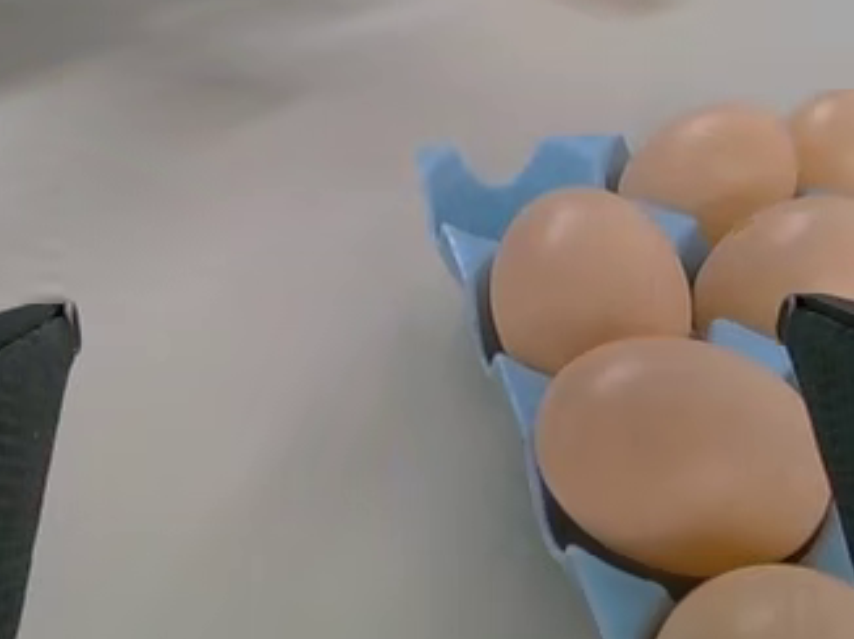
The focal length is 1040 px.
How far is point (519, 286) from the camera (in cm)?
21.8
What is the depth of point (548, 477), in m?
0.182
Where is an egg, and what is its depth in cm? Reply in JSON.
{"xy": [588, 273], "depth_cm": 21.3}
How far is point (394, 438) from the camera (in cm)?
23.2
